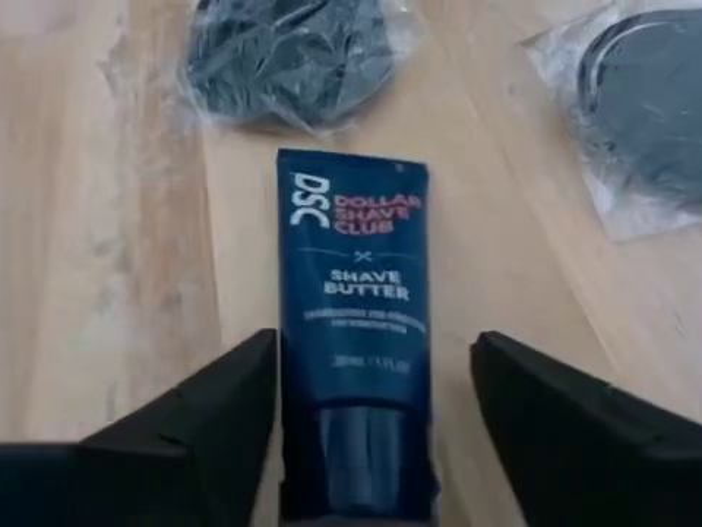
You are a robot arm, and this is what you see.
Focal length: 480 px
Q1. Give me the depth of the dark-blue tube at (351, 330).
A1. About 9.7 cm.

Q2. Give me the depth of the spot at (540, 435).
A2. About 7.8 cm.

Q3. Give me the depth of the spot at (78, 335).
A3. About 11.0 cm.

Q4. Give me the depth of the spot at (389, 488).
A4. About 8.7 cm.

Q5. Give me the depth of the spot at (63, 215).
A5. About 12.8 cm.

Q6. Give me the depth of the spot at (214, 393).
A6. About 7.1 cm.

